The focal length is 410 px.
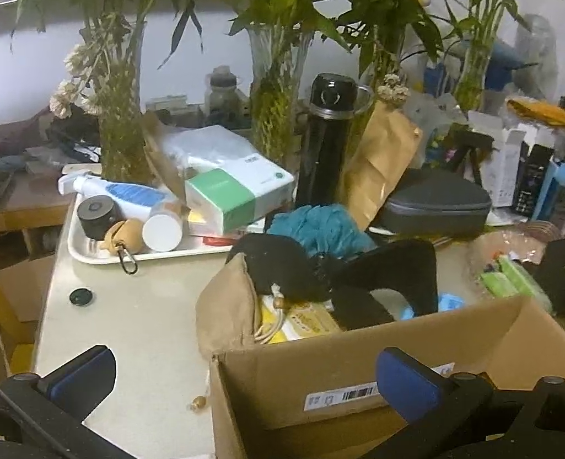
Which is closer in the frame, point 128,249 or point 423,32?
point 128,249

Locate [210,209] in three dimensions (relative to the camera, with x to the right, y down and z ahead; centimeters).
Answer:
(-9.4, -2.6, 53.1)

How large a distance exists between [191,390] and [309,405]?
163 millimetres

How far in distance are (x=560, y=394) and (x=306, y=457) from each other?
0.281m

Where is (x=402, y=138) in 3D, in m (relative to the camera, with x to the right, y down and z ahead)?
(0.180, -0.137, 0.584)

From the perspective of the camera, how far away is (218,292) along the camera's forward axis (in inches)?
16.41

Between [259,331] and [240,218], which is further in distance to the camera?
[240,218]

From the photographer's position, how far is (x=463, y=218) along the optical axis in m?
0.613

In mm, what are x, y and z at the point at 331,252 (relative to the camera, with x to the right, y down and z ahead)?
(57, 27, 475)

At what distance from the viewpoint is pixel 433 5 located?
3.591 feet

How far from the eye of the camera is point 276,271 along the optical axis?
0.409 metres

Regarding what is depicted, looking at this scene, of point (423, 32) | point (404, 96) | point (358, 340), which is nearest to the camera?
point (358, 340)

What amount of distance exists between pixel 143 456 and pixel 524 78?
1.510 m

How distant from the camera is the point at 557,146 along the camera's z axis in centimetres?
76.7

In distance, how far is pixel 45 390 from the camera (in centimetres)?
8.2

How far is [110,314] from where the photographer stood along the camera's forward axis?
0.444 metres

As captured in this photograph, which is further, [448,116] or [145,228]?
[448,116]

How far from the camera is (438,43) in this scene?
2.407 ft

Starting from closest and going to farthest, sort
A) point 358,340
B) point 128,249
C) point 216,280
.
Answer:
point 358,340 → point 216,280 → point 128,249

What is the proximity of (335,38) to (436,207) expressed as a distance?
29.0 cm

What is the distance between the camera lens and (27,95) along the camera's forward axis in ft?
3.137

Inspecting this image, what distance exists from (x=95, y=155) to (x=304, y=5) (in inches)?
20.32

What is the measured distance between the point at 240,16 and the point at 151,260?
0.420 meters
